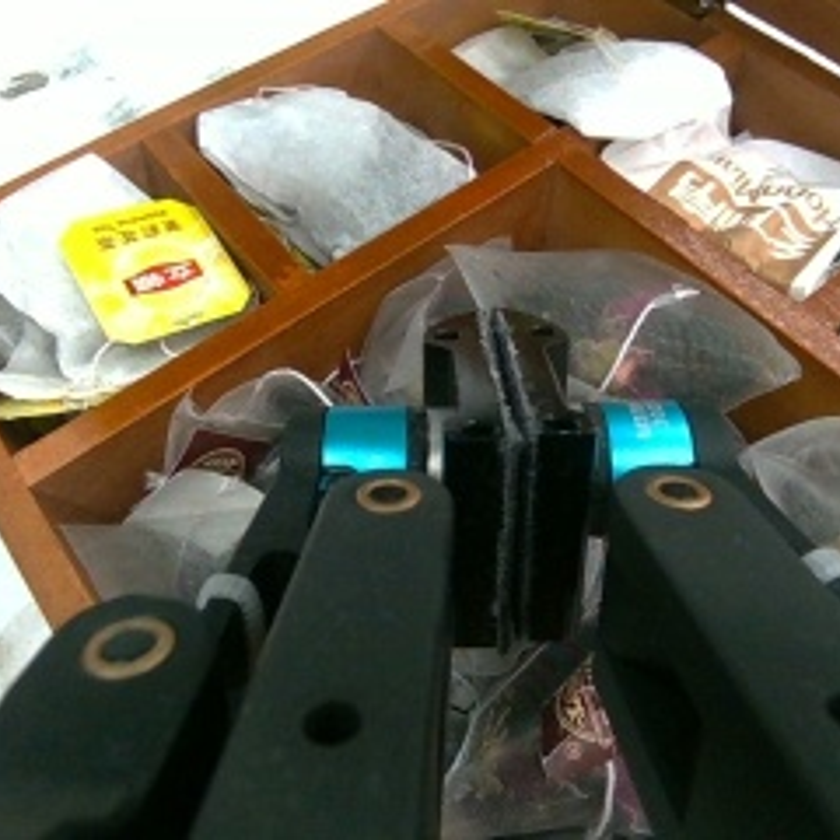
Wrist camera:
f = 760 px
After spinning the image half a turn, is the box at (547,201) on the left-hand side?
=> Yes.
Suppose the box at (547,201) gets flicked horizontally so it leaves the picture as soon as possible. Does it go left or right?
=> Right.
